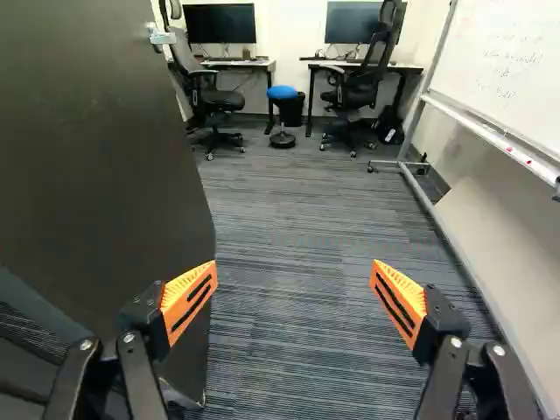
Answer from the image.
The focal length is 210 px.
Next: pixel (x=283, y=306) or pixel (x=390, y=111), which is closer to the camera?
Pixel (x=283, y=306)
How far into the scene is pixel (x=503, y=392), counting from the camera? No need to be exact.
78 millimeters
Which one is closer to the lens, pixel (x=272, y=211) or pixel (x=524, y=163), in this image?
Pixel (x=524, y=163)
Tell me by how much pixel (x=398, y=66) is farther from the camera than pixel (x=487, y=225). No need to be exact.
1169 millimeters
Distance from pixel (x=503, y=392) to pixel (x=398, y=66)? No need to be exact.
3029 millimeters
